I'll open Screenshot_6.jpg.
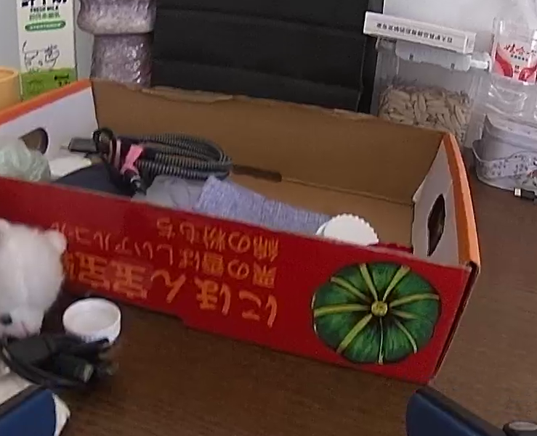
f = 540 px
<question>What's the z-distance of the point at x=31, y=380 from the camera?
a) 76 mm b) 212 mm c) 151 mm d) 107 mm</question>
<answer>b) 212 mm</answer>
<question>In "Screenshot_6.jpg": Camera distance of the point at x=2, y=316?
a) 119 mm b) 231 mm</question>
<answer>b) 231 mm</answer>
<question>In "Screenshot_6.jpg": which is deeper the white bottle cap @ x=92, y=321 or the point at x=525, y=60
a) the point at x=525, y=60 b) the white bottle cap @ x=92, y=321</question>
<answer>a) the point at x=525, y=60</answer>
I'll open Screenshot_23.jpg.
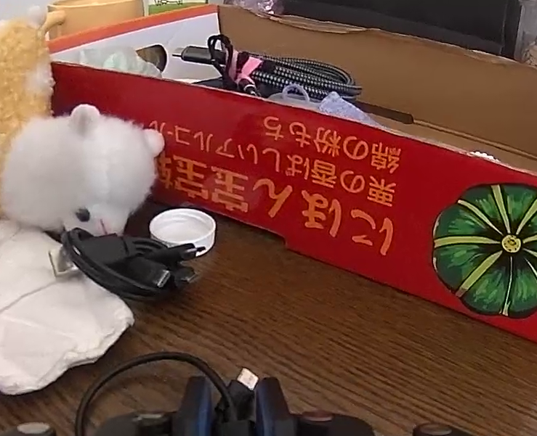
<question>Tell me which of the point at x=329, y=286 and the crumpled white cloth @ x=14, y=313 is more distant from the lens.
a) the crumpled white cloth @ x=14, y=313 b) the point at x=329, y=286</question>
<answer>b) the point at x=329, y=286</answer>
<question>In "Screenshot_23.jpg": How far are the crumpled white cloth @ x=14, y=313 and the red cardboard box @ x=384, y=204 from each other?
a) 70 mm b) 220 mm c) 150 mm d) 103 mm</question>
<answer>c) 150 mm</answer>
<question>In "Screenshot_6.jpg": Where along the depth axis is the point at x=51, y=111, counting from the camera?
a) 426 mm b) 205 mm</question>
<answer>a) 426 mm</answer>
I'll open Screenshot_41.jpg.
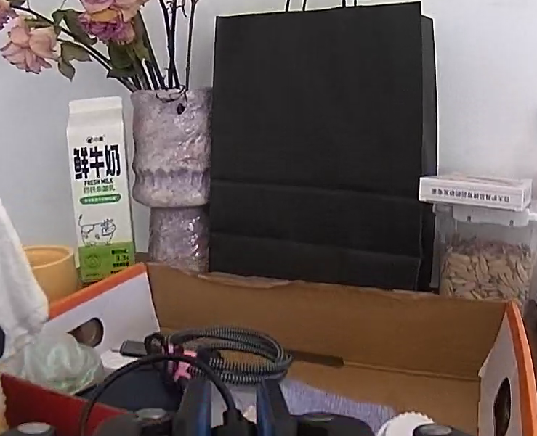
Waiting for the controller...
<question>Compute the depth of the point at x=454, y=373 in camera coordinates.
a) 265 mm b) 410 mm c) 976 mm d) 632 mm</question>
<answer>b) 410 mm</answer>
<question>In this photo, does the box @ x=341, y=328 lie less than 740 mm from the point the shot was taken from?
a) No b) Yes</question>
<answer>b) Yes</answer>
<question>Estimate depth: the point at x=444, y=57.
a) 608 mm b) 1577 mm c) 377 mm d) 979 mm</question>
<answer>a) 608 mm</answer>
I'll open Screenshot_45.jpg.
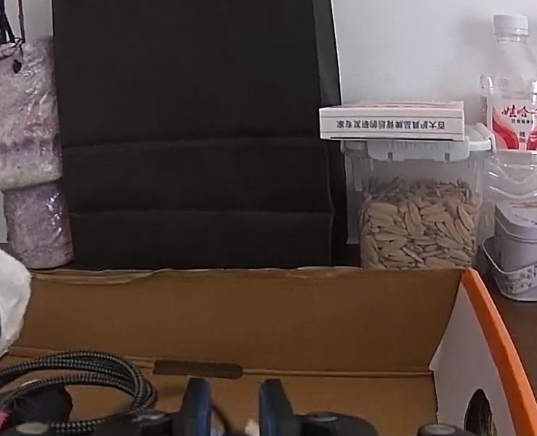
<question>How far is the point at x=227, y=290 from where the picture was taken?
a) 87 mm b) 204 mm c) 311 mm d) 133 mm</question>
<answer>c) 311 mm</answer>
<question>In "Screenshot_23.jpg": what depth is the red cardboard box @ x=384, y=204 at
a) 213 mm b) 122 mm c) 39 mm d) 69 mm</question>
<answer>a) 213 mm</answer>
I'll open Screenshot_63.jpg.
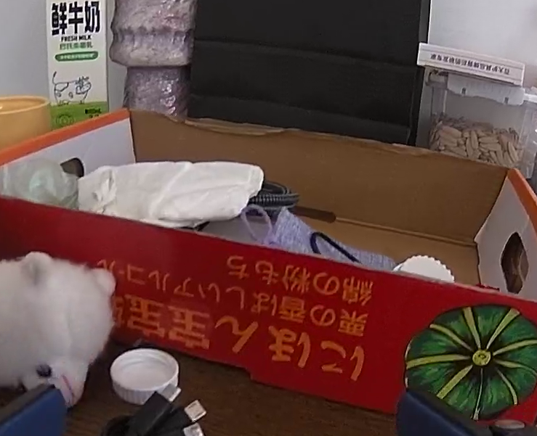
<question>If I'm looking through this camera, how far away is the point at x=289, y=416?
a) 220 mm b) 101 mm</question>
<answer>a) 220 mm</answer>
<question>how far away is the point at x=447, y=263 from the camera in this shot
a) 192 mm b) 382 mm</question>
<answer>b) 382 mm</answer>
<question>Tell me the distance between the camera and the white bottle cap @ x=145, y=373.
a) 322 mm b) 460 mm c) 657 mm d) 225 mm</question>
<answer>d) 225 mm</answer>
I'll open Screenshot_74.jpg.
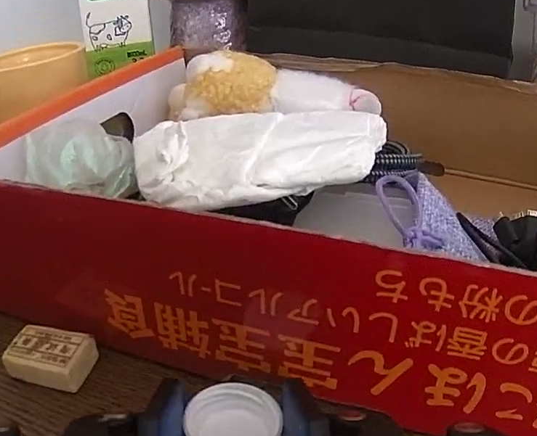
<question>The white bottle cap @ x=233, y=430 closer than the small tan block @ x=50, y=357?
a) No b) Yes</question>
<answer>b) Yes</answer>
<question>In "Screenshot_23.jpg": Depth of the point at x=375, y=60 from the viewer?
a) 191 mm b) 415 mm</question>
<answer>b) 415 mm</answer>
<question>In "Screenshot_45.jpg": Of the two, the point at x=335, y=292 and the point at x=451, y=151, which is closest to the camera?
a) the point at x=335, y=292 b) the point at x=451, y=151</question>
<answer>a) the point at x=335, y=292</answer>
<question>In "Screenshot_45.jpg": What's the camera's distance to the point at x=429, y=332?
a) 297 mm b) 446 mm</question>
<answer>a) 297 mm</answer>
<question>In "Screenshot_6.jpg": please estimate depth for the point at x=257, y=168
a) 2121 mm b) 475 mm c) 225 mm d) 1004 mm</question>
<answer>b) 475 mm</answer>
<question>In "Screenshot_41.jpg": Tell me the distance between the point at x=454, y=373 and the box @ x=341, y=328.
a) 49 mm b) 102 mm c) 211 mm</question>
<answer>b) 102 mm</answer>
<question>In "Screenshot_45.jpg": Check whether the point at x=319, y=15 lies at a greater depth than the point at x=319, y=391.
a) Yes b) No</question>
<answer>a) Yes</answer>
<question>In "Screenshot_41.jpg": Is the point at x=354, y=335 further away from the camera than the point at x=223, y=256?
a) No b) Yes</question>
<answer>a) No</answer>
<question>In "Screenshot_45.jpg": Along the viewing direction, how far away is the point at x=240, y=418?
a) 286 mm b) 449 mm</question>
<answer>a) 286 mm</answer>
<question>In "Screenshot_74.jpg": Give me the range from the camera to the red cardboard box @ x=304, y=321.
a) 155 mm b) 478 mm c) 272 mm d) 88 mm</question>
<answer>a) 155 mm</answer>
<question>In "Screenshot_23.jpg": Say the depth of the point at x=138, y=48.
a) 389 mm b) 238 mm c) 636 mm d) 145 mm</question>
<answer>a) 389 mm</answer>
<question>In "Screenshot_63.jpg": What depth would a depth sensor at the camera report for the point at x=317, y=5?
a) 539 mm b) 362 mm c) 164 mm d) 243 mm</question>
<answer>a) 539 mm</answer>
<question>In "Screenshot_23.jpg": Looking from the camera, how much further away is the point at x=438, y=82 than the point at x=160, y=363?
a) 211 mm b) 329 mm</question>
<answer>a) 211 mm</answer>
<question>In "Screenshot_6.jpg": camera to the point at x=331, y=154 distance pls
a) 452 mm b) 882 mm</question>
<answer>a) 452 mm</answer>
